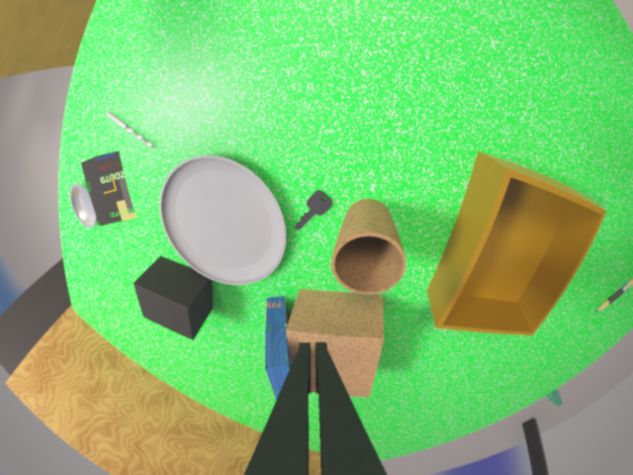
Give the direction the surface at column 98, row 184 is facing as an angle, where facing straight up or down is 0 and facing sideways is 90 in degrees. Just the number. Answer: 27
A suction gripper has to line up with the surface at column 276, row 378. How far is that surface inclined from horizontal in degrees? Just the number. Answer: 16
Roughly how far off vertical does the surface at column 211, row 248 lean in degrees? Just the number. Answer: 90
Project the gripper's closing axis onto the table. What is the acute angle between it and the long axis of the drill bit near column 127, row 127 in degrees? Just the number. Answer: 35
